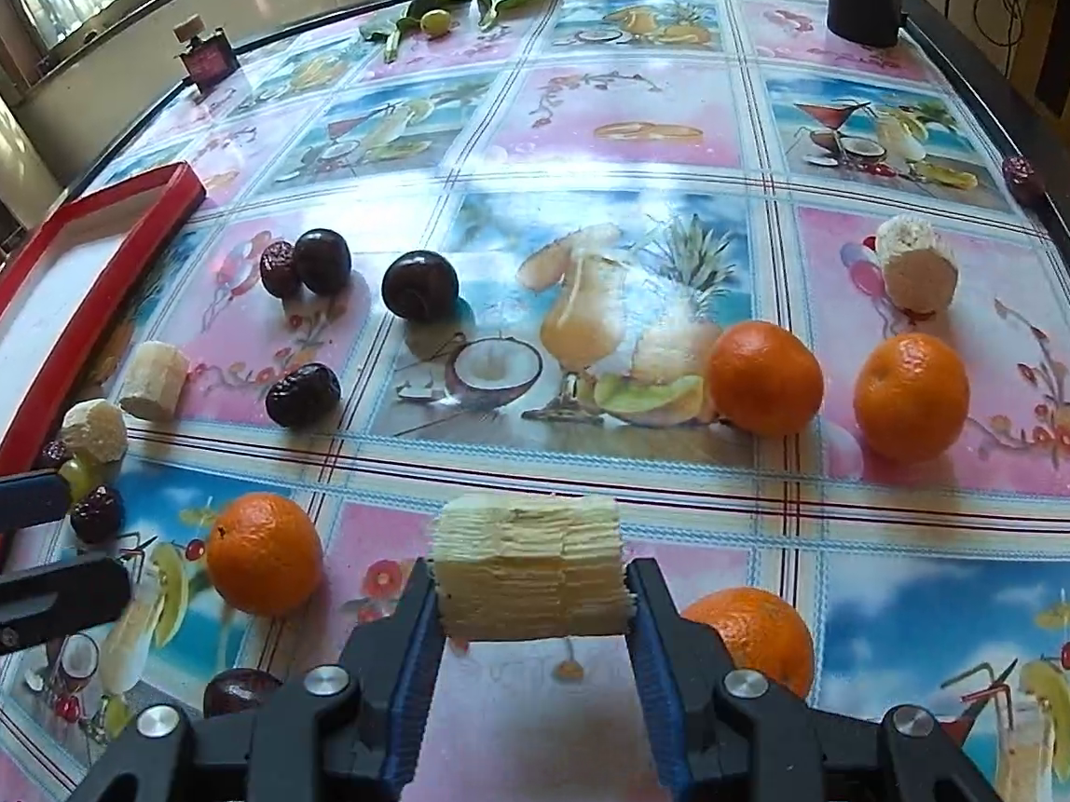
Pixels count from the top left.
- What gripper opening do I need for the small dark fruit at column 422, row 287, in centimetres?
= 2.8
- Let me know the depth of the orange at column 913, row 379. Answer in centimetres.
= 12.6
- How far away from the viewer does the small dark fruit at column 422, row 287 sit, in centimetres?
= 19.3
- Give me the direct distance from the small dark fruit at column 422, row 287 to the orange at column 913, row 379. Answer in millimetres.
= 158
